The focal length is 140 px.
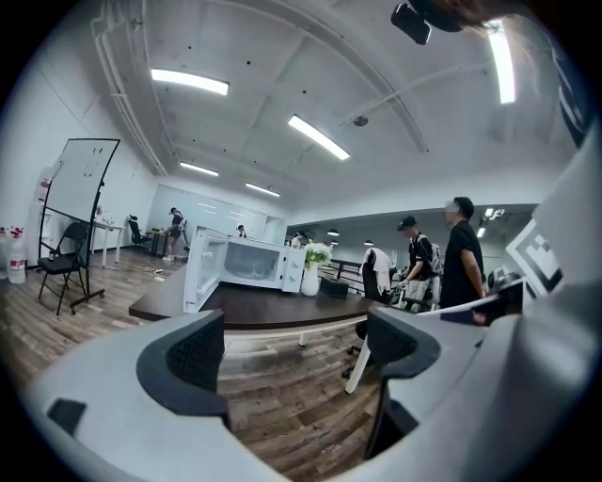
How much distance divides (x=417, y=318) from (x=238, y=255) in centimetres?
76.4

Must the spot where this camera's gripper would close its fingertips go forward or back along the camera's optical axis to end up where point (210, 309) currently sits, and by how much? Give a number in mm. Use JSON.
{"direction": "forward", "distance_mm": 275}

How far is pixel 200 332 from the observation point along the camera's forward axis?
0.218ft

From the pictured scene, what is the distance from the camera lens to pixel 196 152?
3789mm

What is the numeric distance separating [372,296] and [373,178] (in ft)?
10.32

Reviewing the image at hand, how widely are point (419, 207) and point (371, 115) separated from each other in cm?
200.5

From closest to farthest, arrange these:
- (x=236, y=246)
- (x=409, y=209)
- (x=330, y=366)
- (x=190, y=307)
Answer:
1. (x=190, y=307)
2. (x=236, y=246)
3. (x=330, y=366)
4. (x=409, y=209)

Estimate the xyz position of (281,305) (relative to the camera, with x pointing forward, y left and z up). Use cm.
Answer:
(57.5, 8.2, -27.8)

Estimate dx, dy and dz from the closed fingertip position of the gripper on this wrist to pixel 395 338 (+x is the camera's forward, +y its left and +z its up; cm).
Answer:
(-4.4, -4.9, -0.5)

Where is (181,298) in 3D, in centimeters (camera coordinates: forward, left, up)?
(38.5, 41.3, -20.1)

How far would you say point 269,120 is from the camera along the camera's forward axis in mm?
2741

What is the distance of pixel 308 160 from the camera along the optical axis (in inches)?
156.44

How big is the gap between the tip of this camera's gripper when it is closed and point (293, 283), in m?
0.68

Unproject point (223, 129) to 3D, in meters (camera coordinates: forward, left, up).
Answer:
(3.010, 2.112, 3.046)

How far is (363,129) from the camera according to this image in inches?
93.25

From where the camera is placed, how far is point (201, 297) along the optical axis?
0.38 m

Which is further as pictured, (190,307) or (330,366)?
(330,366)

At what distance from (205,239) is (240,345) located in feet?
4.40

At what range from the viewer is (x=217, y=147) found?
374.5 cm

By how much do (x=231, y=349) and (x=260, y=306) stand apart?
1022 mm

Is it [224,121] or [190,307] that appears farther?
[224,121]

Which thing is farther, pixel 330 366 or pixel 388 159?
pixel 388 159

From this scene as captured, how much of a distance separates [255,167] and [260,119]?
216.9 cm

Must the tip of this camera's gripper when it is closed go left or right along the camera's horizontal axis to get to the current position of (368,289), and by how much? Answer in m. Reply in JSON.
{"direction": "right", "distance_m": 0.586}

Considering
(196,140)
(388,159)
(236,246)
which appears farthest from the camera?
(196,140)

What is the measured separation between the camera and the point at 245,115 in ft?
8.47

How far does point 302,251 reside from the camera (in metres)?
0.79
